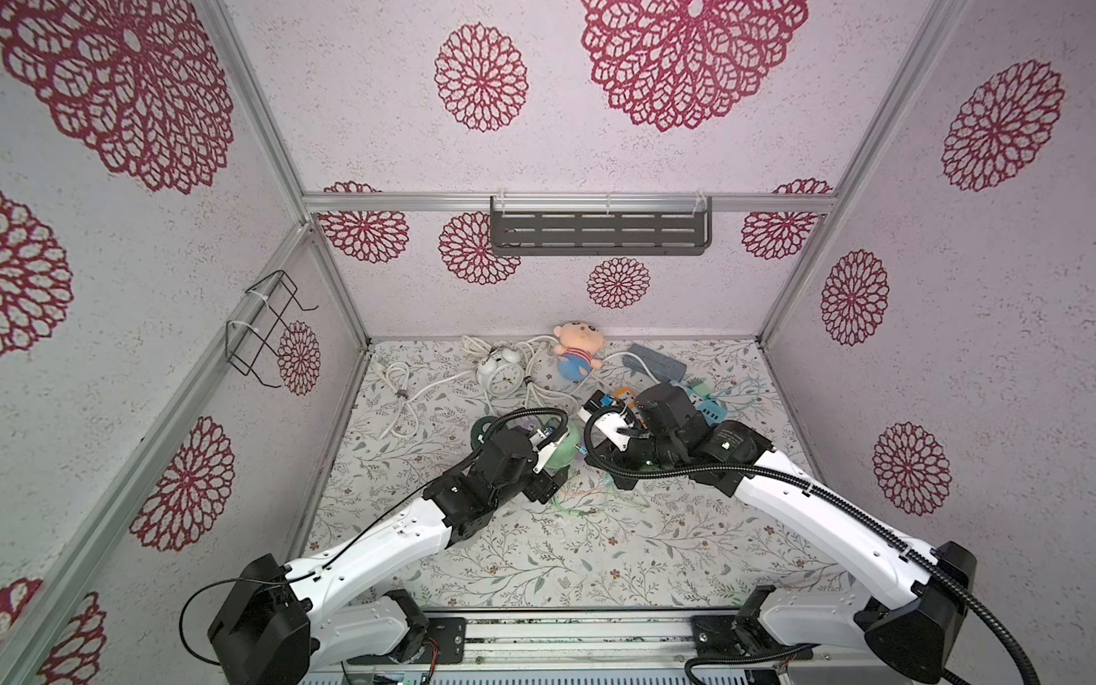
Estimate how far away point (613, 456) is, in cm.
62.3
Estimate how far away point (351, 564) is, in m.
0.463
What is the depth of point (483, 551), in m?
0.862
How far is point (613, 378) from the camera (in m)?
1.153
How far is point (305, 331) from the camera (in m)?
1.001
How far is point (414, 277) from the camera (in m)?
1.119
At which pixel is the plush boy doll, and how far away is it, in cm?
(576, 345), 112.4 cm
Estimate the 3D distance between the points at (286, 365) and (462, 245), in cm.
48.4
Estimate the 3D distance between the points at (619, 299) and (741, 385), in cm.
39.9
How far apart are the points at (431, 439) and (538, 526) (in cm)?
33.9
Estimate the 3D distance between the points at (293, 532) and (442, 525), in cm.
60.3
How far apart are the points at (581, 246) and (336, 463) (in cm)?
75.3
